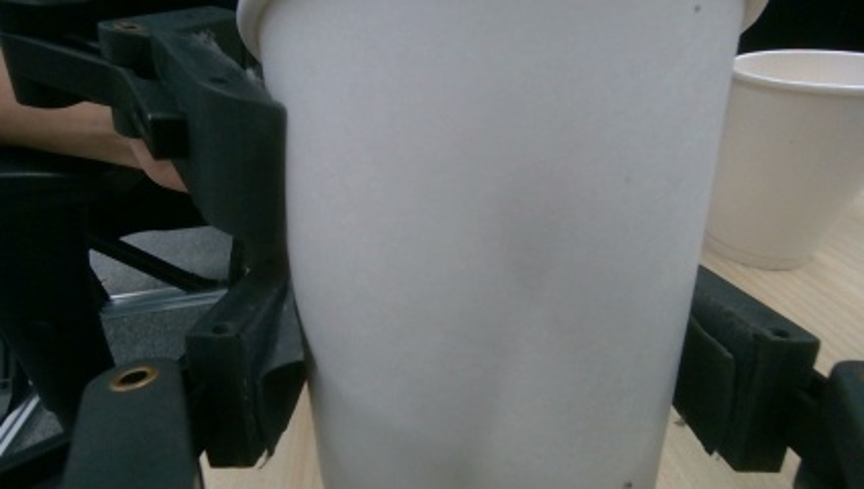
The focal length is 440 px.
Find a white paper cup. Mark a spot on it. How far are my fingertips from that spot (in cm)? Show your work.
Where the fingertips would meet: at (466, 270), depth ≈ 11.2 cm
White paper cup: at (789, 168), depth ≈ 22.7 cm
Forward = object depth - fingertip depth = 22.7 - 11.2 = 11.5 cm
Right of the fingertips ≈ 17.6 cm
Down from the fingertips ≈ -4.6 cm
Straight-line distance = √(forward² + right² + down²) = √(11.5² + 17.6² + (-4.6)²) = 21.5 cm
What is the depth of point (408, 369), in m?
0.061
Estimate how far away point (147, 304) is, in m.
1.143
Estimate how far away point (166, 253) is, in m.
1.317
